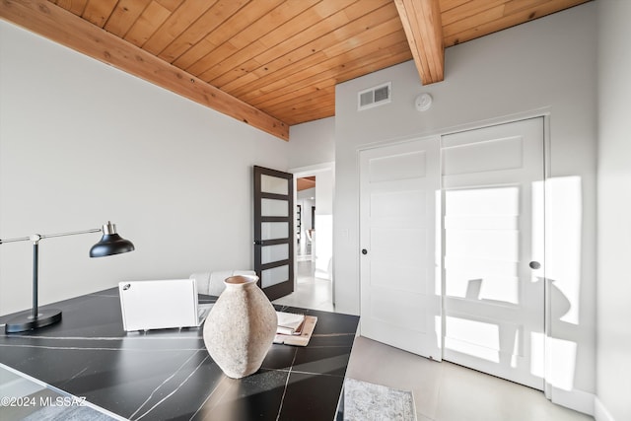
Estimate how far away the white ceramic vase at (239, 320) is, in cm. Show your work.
Edges: (239, 274), (239, 379)
Real size ≈ 33.5 cm
Size in pixels = 379 - 274 = 105 px
Focal length ≈ 240 px
Distance = focal length * real size / size in pixels = 240 * 33.5 / 105 = 76.6 cm
